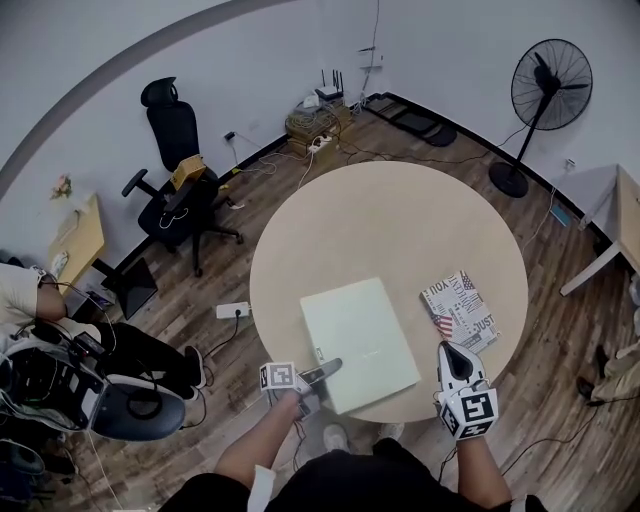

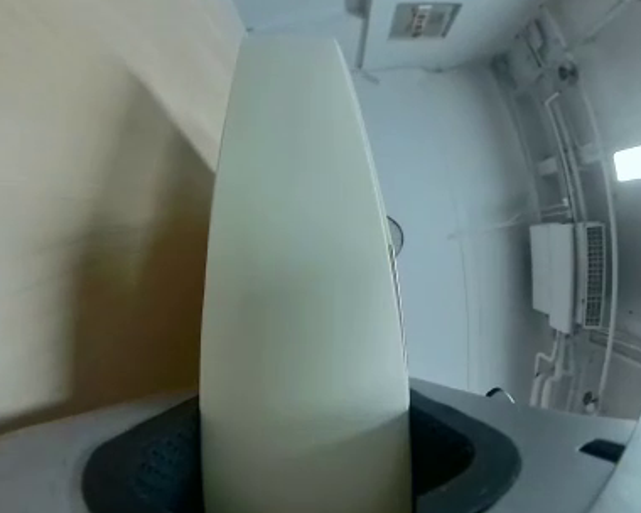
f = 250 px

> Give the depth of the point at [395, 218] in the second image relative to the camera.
2.37 metres
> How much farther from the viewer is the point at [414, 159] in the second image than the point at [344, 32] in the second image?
0.63 metres
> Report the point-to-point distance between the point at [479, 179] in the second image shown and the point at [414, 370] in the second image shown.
2.05 metres
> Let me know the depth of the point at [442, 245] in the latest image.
2.38 metres
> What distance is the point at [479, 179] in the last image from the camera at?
2.30 metres
